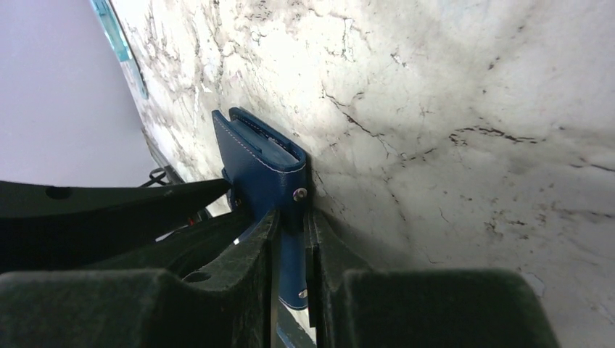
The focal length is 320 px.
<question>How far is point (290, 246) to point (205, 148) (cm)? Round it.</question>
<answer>About 17 cm, straight-line.</answer>
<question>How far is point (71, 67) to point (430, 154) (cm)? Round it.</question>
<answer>About 71 cm, straight-line.</answer>
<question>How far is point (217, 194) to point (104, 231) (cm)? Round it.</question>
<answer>About 6 cm, straight-line.</answer>
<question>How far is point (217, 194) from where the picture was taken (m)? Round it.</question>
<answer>Depth: 0.18 m.</answer>
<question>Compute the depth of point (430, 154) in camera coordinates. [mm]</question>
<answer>Roughly 84 mm from the viewpoint.</answer>
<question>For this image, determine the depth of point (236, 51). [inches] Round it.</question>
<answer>6 in or so.</answer>
